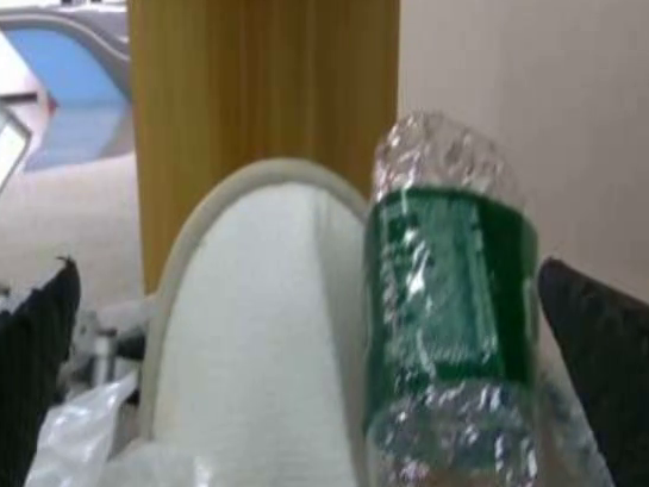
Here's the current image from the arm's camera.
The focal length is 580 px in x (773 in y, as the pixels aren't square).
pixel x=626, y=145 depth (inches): 34.5
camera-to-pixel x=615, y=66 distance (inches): 34.3
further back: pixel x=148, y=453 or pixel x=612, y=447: pixel x=148, y=453
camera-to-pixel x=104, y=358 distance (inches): 8.5
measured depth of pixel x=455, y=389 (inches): 5.7
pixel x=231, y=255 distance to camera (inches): 8.0
